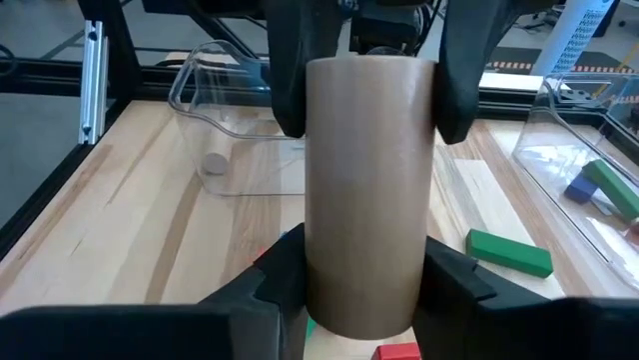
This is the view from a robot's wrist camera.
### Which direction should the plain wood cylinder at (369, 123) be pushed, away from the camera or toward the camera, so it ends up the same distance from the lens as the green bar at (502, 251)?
Away from the camera.

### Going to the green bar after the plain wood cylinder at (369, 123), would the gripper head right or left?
Right.

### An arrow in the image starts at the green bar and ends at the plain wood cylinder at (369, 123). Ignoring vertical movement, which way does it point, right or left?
Left.

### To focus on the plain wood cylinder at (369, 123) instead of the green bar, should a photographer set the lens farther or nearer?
Nearer.

